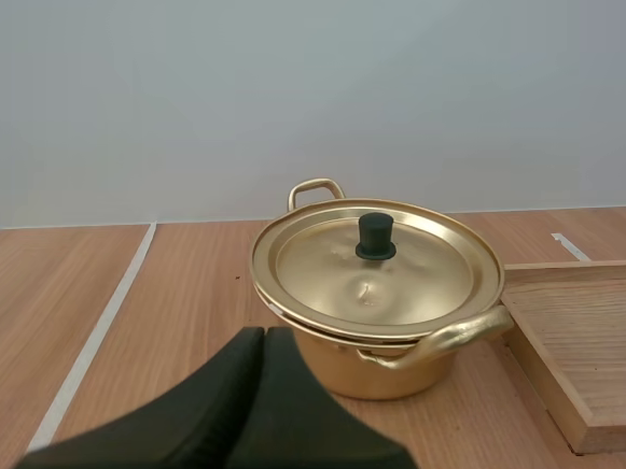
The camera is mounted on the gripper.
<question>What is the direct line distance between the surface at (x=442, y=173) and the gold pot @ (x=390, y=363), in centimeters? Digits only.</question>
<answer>31.3</answer>
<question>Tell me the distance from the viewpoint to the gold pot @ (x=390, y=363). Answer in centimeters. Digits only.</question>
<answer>22.5</answer>
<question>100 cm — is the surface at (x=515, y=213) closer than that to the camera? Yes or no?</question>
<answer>Yes.</answer>
